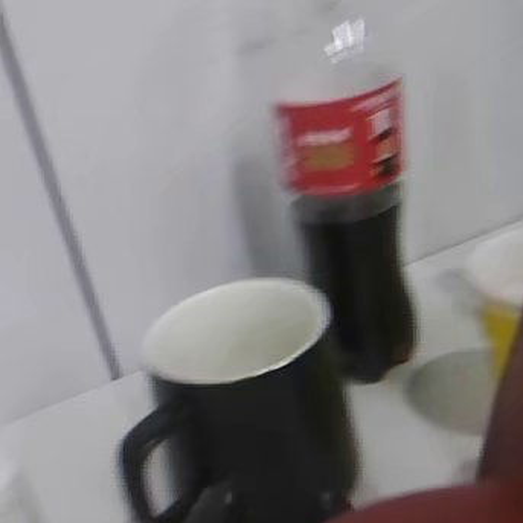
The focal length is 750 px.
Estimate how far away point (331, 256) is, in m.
0.380
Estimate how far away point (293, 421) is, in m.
0.300
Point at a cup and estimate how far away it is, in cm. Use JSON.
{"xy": [241, 359], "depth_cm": 35.3}
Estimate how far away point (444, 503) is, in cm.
8.1
